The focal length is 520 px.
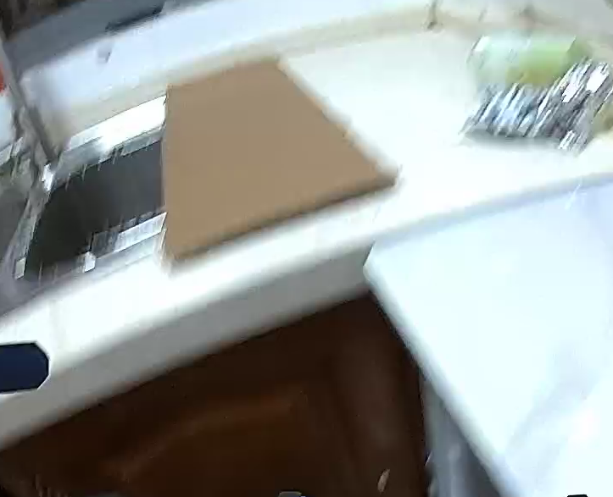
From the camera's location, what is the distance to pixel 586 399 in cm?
19.8

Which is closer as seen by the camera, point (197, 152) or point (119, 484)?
point (119, 484)

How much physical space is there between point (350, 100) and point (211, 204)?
234mm

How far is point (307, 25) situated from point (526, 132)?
1.737ft

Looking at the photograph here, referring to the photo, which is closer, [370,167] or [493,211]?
[493,211]

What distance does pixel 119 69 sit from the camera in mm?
778

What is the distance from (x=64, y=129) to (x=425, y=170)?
64.2 cm

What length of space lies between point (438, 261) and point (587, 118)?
0.689 feet

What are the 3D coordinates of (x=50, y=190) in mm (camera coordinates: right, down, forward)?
(-344, -94, 639)

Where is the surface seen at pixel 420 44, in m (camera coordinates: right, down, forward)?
(0.152, -0.314, 0.734)

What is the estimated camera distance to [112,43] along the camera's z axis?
2.488 feet

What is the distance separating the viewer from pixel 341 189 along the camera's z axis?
36.6cm

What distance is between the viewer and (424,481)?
0.548 m

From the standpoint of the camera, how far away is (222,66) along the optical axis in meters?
0.806

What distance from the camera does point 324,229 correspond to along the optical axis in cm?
34.3

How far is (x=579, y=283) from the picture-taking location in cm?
25.8

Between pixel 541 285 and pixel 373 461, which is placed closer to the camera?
pixel 541 285

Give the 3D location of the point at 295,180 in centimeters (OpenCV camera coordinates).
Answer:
(-0.9, -5.1, 39.3)

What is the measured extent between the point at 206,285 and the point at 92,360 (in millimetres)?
88

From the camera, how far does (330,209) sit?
0.360 m

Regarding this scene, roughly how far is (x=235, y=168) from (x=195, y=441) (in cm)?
22.8

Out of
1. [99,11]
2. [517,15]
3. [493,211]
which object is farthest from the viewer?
[99,11]

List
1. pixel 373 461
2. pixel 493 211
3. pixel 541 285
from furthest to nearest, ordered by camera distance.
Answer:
1. pixel 373 461
2. pixel 493 211
3. pixel 541 285
